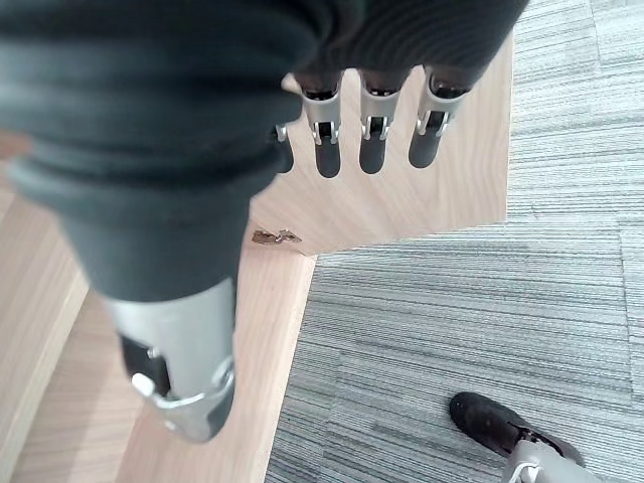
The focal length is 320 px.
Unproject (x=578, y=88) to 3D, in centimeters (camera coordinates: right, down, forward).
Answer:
(56.7, -35.3, 66.0)

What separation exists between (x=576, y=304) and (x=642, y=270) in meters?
0.110

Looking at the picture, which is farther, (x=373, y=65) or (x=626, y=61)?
(x=626, y=61)

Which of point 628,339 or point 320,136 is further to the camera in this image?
point 628,339

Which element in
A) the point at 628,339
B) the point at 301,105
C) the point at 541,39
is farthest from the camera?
the point at 541,39

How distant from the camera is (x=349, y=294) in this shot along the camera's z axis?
69.4 cm

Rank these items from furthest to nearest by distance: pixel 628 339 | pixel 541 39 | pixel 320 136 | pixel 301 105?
1. pixel 541 39
2. pixel 628 339
3. pixel 320 136
4. pixel 301 105

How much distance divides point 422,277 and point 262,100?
0.639 meters

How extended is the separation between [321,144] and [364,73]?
0.173 feet

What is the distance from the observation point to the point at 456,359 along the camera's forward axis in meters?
0.560

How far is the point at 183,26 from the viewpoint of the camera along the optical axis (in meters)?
0.043

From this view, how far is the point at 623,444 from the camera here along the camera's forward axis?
1.415ft

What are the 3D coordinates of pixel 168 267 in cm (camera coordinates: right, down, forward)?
(-2.7, 0.2, 6.3)

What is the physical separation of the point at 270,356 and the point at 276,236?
244 millimetres

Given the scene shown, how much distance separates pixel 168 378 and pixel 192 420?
0.019 m

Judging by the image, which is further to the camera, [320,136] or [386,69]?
[320,136]

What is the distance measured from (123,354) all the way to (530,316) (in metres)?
0.630

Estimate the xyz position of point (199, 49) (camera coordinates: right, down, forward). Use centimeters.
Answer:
(-1.5, -3.0, 4.6)

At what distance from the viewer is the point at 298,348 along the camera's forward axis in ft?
2.249

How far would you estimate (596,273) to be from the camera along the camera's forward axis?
52.3 cm

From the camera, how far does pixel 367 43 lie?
0.226ft

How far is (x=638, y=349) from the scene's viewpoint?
462mm

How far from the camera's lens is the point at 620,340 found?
476 mm
